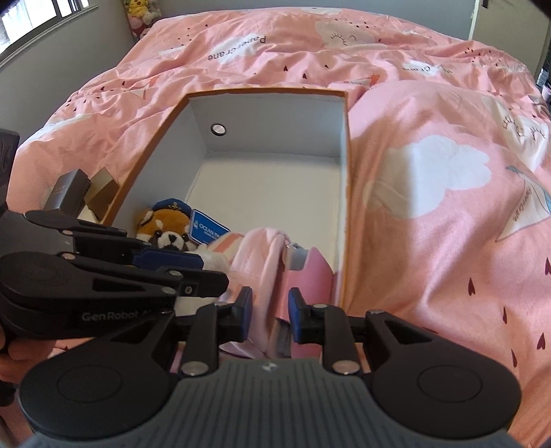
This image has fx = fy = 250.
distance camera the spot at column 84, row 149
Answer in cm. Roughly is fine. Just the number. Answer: 36
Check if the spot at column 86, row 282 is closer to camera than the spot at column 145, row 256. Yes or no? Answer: Yes.
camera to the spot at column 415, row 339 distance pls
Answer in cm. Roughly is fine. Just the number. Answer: 7
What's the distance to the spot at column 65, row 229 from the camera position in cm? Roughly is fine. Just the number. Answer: 14
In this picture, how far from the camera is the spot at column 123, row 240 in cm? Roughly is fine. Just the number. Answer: 16
